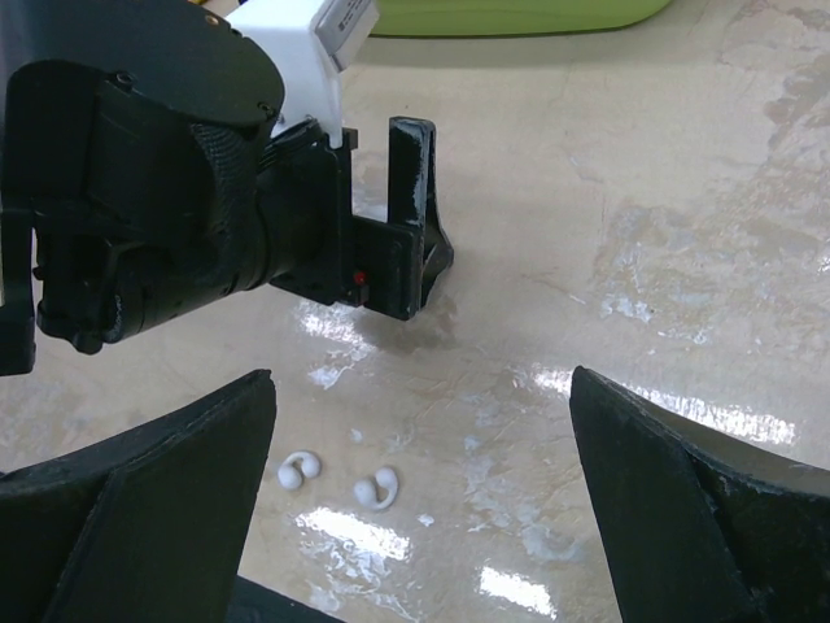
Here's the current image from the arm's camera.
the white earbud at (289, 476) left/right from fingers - left by 8.6 centimeters
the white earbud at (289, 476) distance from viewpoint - 32.9 centimeters
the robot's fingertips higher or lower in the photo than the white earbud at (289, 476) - higher
